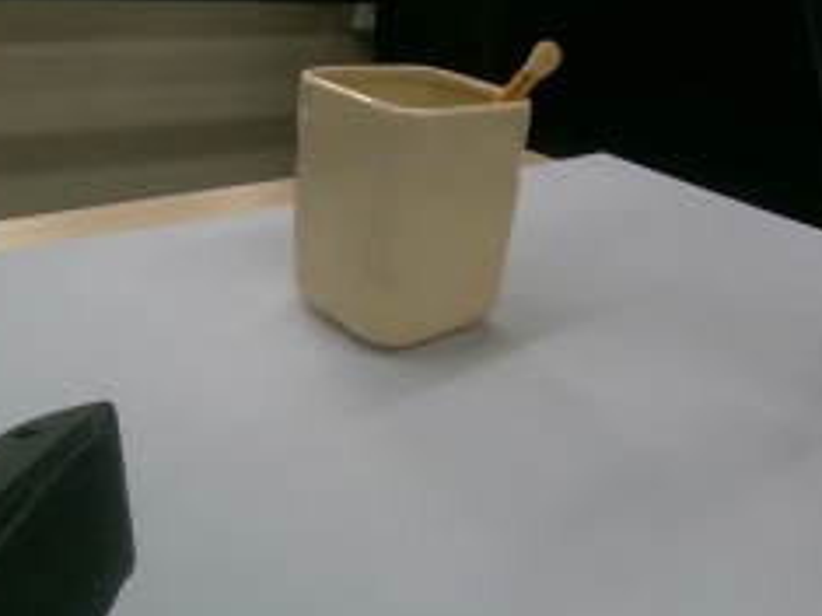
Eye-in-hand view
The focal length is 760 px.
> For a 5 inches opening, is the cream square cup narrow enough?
Yep.
